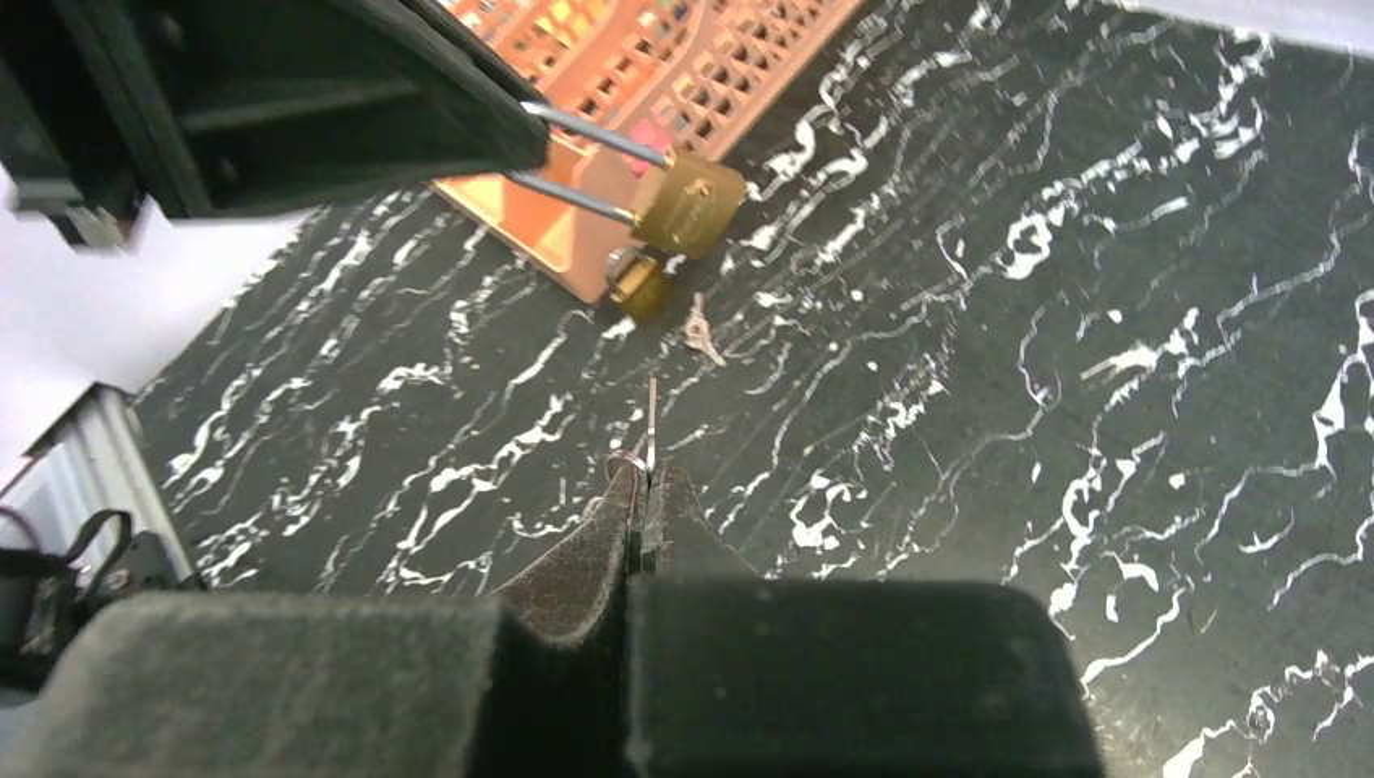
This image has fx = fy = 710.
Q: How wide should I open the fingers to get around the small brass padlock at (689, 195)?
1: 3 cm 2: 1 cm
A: 1
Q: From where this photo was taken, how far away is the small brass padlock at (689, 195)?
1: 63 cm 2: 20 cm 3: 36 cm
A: 2
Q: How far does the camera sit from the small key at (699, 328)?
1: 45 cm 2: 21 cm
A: 1
